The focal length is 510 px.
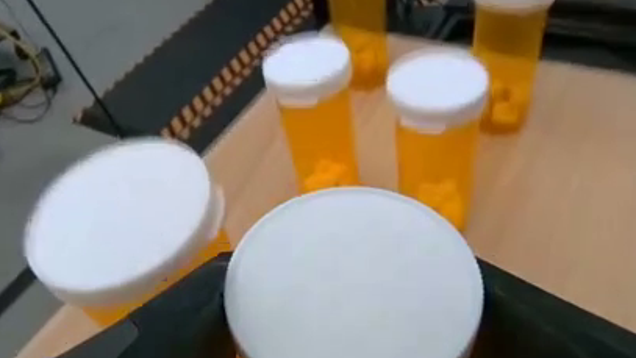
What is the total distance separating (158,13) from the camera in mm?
2480

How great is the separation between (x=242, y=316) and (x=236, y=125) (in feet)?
0.507

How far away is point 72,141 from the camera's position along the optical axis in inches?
75.52

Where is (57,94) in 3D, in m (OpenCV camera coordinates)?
(-1.142, -0.368, 2.165)

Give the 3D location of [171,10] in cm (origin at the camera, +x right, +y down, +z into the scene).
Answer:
(-72.6, -83.0, 248.2)

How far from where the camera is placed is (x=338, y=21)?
0.718ft

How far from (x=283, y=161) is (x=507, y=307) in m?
0.139

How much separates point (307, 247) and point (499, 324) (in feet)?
0.112

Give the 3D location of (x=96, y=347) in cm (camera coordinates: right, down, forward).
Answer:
(-3.0, 2.3, 6.6)

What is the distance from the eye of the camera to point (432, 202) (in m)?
0.157

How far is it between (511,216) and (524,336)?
0.104 metres

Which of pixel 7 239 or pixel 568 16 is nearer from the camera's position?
pixel 568 16

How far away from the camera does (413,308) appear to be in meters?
0.081

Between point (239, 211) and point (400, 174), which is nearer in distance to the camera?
point (400, 174)

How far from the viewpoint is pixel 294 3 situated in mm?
2282

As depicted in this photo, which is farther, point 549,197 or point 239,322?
point 549,197

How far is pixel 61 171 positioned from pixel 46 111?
1.432ft

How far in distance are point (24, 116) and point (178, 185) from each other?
7.675 feet

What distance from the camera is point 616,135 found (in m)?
0.190

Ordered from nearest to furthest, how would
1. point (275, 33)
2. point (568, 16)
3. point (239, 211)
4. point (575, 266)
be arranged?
point (575, 266) → point (239, 211) → point (568, 16) → point (275, 33)

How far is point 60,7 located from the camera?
2.727 m

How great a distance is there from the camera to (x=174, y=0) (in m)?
2.542

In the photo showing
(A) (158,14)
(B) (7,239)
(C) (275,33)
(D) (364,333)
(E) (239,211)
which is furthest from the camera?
(A) (158,14)
